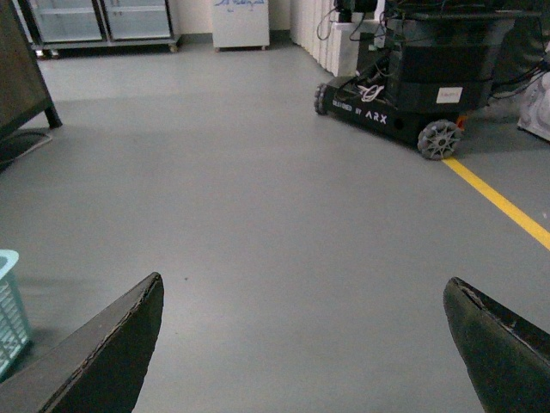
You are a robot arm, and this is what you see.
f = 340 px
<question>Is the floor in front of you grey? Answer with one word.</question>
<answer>Yes</answer>
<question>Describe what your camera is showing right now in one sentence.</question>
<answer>Between two dark gripper fingers there is a smooth grey floor, with a black wheeled robot base near a yellow line, part of a light teal basket at the left edge, and cabinets at the back.</answer>
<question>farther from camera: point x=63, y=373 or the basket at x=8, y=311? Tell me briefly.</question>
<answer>the basket at x=8, y=311</answer>
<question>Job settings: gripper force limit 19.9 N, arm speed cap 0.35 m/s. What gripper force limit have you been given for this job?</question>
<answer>My gripper force limit is 19.9 N.</answer>
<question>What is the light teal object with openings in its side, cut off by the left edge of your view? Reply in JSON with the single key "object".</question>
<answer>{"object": "basket"}</answer>
